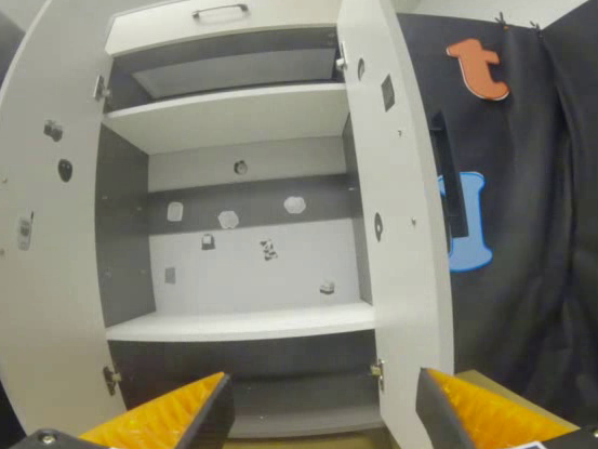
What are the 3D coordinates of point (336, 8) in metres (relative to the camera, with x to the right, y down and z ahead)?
(0.070, -0.517, 0.592)

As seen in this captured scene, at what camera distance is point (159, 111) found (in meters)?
0.578

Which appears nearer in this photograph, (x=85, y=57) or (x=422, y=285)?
(x=422, y=285)

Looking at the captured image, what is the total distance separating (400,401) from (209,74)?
0.830m

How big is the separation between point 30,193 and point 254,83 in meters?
0.622

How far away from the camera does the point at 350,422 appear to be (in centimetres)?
53.2

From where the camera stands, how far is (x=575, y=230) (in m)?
0.849

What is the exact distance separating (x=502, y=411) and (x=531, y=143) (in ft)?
3.632

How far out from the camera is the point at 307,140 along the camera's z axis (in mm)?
819

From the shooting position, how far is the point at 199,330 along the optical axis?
0.557 metres

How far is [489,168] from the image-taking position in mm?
921

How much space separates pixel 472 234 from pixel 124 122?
0.935m

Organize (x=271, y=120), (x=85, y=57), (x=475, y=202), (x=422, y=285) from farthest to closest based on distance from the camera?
(x=475, y=202) > (x=271, y=120) > (x=85, y=57) > (x=422, y=285)

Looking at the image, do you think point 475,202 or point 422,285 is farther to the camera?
point 475,202

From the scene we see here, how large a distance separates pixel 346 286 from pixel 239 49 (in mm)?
653

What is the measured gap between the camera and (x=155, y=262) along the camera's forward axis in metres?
0.795

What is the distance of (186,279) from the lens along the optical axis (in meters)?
0.799

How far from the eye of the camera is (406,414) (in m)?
0.356

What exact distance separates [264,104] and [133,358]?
0.609 meters

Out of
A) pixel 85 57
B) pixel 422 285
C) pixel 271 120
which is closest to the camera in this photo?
pixel 422 285

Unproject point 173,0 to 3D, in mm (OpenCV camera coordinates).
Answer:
(-301, -587, 603)

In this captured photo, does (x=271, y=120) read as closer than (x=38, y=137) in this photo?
No

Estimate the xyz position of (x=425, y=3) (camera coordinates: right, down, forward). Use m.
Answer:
(1.005, -2.100, 2.181)
